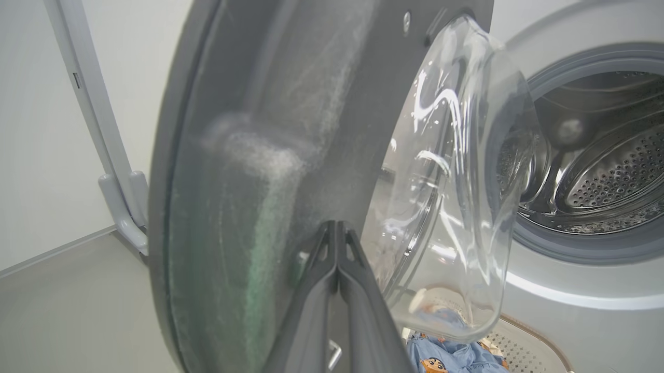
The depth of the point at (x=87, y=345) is 52 centimeters.
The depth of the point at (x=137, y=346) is 54 centimeters.
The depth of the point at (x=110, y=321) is 58 centimeters.
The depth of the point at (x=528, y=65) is 37 centimeters.
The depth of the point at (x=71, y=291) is 62 centimeters.
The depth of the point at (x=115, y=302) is 62 centimeters.
